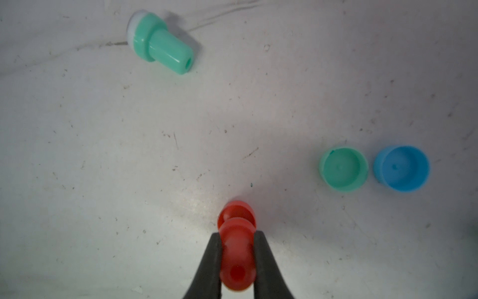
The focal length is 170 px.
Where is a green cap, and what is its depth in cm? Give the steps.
Pixel: (343, 169)
Endpoints: (343, 147), (343, 191)
Apparent size = 191 - 147 = 44 px
Real size ≈ 2.7 cm
Distance from the camera = focal length · real size / apparent size = 170 · 2.7 / 44 = 10.4 cm
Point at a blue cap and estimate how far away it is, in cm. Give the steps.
Pixel: (401, 168)
Endpoints: (401, 146), (401, 191)
Apparent size = 191 - 146 = 45 px
Real size ≈ 2.6 cm
Distance from the camera = focal length · real size / apparent size = 170 · 2.6 / 45 = 9.8 cm
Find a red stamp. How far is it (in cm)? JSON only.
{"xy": [236, 261], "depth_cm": 7.2}
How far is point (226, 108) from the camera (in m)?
0.12
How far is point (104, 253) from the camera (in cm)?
13.6
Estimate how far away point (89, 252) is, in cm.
13.8
